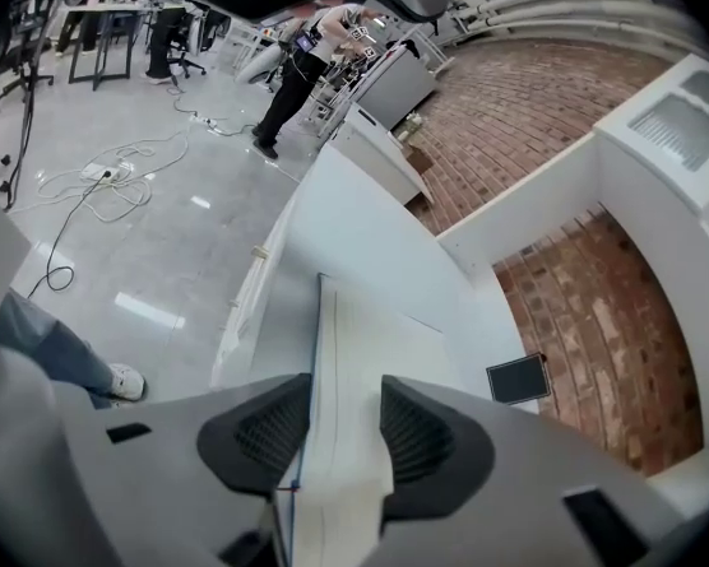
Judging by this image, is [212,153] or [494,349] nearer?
[494,349]

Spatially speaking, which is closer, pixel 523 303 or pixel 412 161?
pixel 523 303

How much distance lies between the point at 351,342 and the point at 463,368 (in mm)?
233

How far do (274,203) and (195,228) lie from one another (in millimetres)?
541

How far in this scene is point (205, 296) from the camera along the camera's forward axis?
67.8cm

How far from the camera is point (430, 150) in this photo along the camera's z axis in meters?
1.173

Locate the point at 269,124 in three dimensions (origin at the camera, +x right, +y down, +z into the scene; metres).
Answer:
(-0.658, -1.267, 1.175)

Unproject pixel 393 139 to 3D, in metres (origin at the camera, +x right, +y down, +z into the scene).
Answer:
(0.287, -1.027, 1.172)

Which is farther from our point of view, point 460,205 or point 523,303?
point 460,205

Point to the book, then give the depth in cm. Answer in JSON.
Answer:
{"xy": [352, 337], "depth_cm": 15.2}

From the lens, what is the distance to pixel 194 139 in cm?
91.6

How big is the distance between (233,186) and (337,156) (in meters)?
1.055

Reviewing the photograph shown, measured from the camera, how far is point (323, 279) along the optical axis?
0.162 metres

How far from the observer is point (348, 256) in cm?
20.5

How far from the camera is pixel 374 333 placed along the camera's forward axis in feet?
0.567

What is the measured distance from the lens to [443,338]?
265 mm

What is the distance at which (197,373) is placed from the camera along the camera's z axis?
0.541 meters

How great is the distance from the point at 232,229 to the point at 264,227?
0.620 ft
